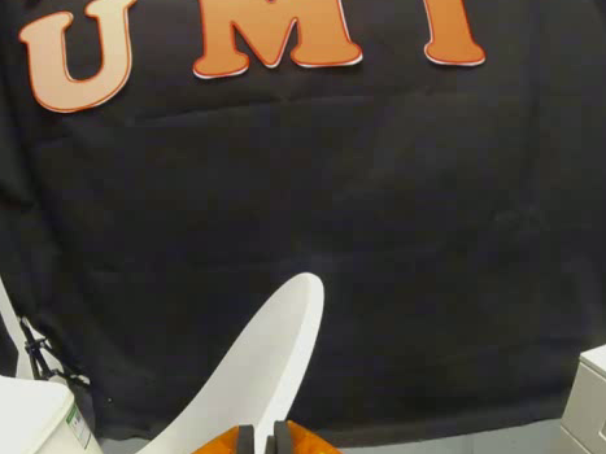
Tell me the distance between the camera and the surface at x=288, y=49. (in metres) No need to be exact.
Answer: 0.94 m
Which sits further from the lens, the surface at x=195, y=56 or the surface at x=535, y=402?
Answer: the surface at x=535, y=402
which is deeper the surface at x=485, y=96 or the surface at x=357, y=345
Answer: the surface at x=357, y=345
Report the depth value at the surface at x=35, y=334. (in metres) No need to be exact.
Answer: 1.19 m
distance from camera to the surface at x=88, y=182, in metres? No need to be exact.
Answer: 1.05 m
